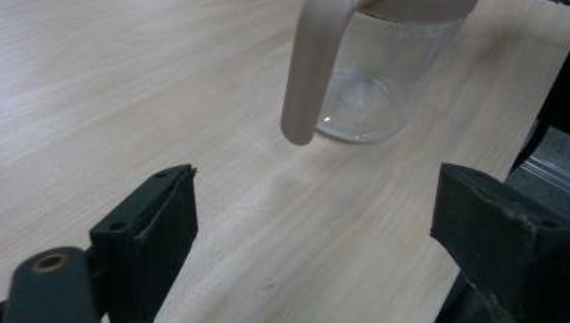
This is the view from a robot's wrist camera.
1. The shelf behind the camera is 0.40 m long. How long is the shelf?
0.40 m
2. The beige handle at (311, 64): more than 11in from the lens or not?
no
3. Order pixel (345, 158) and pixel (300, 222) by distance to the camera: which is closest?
pixel (300, 222)
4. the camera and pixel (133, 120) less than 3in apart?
no
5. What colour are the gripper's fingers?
black
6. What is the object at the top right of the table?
a clear jug with a handle
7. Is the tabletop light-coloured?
Yes, the tabletop is light-coloured.
